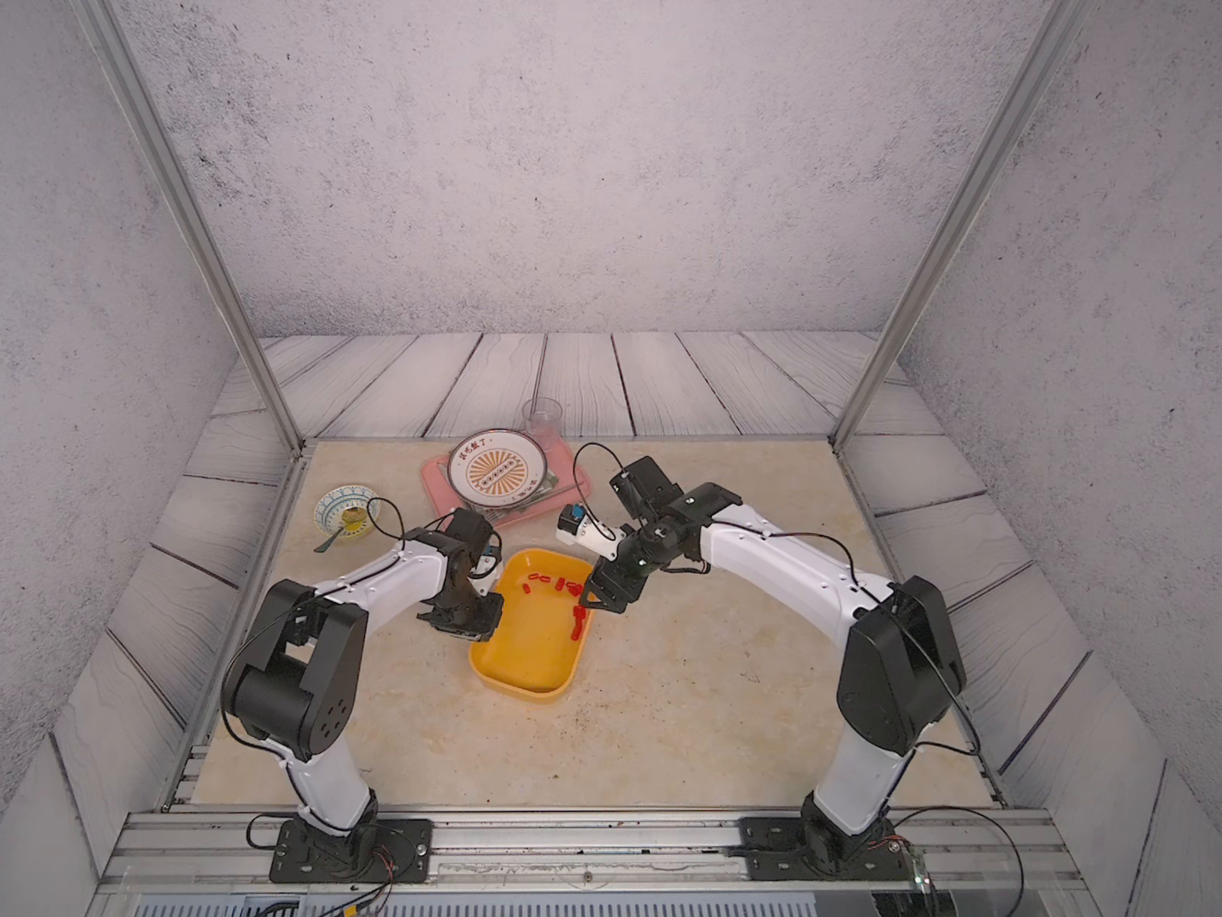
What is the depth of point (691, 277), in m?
1.00
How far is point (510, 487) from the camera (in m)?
1.14
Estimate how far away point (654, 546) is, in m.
0.72
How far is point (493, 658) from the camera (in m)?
0.92
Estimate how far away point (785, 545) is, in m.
0.56
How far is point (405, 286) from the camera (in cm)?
100.6
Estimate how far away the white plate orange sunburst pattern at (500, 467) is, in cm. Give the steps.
Physical size ≈ 20.2 cm
Edges: (452, 456), (547, 478)
Size in pixels = √((547 - 452)² + (478 - 456)²) = 98 px
Focal length ≈ 580 px
Distance = focal length × physical size / size in pixels = 580 × 20.2 / 98 = 119.6 cm
